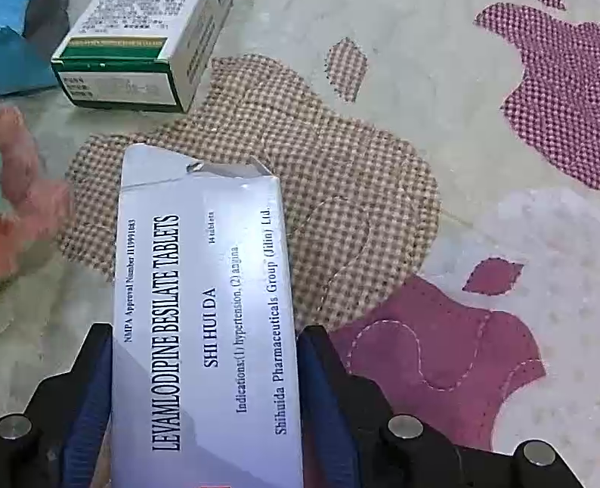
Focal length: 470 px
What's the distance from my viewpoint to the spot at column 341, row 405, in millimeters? 89 millimeters
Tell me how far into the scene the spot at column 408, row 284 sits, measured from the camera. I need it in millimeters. 138 millimeters
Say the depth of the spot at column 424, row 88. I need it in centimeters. 17.5 centimeters
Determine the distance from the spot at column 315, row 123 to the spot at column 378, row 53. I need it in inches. 1.9 inches
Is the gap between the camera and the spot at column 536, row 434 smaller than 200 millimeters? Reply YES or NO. YES
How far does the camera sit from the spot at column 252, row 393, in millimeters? 103 millimeters
